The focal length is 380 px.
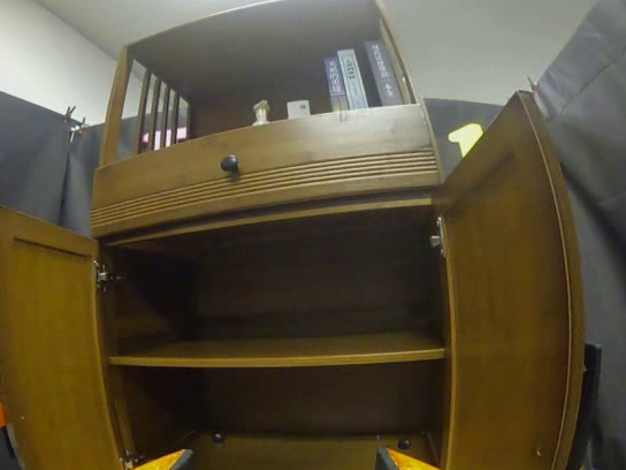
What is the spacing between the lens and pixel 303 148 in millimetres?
522

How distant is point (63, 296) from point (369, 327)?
0.592 metres

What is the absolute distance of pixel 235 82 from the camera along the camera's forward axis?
0.954 m

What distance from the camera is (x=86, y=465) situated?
0.377 metres

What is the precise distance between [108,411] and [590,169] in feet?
4.388

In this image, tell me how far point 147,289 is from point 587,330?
1.136 meters

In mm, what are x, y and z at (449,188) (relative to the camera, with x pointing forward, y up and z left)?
(425, 68, -163)

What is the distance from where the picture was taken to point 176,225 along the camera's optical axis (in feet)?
1.754

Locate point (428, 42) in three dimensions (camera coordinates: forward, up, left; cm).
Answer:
(156.8, 111.6, -57.9)

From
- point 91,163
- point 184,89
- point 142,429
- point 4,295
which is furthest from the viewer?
point 91,163

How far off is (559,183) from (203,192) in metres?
0.461

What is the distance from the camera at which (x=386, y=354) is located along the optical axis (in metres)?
0.452

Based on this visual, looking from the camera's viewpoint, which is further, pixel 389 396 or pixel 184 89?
pixel 184 89

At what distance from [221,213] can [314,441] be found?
61.0 cm

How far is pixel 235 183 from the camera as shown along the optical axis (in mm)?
525

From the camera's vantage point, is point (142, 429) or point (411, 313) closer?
point (142, 429)

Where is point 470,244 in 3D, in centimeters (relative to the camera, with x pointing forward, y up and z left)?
(37.9, -0.6, -17.0)

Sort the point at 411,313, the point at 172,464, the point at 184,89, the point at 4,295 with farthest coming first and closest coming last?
the point at 184,89 → the point at 411,313 → the point at 4,295 → the point at 172,464

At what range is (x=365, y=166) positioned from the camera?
1.621 feet

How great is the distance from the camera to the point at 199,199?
0.529 m

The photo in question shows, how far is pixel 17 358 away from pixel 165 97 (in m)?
0.835

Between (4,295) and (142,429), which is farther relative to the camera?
(142,429)

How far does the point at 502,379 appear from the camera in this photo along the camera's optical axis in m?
0.277
